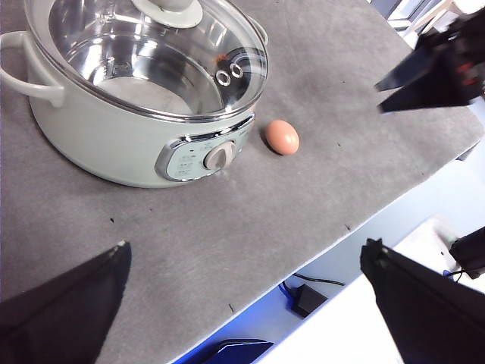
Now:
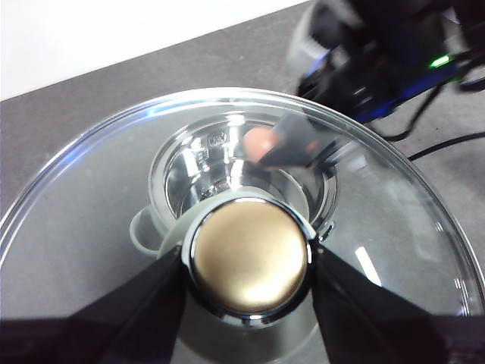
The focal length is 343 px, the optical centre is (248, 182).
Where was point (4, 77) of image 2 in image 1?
out of view
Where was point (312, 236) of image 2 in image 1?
moved
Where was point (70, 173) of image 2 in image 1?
out of view
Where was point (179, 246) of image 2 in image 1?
moved
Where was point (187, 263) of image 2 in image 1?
moved
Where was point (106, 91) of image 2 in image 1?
out of view
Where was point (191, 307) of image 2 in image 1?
moved
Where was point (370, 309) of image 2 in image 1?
on the gripper
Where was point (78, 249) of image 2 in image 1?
out of view
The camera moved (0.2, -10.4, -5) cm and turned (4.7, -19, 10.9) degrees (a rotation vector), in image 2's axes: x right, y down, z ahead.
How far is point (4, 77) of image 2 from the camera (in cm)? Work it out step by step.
Match in image 1: out of view, so can't triangulate
Depth by eye ~ 66.7 cm
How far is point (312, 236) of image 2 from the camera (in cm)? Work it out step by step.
Match in image 1: it moved, so can't triangulate
Depth by eye ~ 11.6 cm
